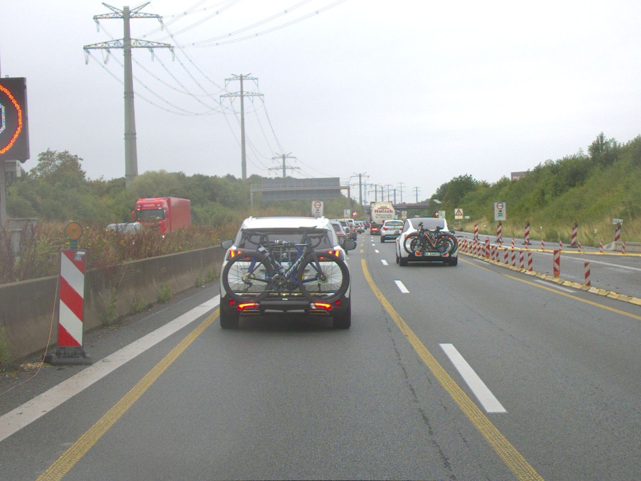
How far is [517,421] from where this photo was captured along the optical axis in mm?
10467

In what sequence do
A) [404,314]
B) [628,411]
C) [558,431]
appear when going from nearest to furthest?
[558,431] < [628,411] < [404,314]

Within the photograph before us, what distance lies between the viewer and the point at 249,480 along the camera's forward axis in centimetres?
803

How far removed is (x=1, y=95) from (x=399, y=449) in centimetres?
1095

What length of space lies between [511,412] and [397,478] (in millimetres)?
2967

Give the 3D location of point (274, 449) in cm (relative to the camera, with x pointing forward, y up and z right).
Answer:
(912, -138, -30)

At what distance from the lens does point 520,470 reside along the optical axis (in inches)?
332

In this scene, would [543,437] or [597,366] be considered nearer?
[543,437]

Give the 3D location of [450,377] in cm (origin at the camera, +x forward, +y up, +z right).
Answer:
(1332, -132, 126)

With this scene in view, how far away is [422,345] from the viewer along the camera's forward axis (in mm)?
16796

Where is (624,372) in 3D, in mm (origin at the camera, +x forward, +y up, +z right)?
(13795, -1320, 3055)

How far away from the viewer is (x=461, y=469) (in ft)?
27.7

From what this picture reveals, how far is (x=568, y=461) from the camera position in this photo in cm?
865

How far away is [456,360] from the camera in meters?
14.9

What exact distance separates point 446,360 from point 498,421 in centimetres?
441

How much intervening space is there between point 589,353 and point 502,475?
7.61 m

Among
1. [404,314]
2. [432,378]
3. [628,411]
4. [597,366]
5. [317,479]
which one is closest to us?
[317,479]

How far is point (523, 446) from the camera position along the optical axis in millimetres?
9267

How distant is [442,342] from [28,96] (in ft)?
21.3

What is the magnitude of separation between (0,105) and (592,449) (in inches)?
460

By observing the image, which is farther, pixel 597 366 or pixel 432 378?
pixel 597 366

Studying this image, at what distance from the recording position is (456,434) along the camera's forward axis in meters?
9.89
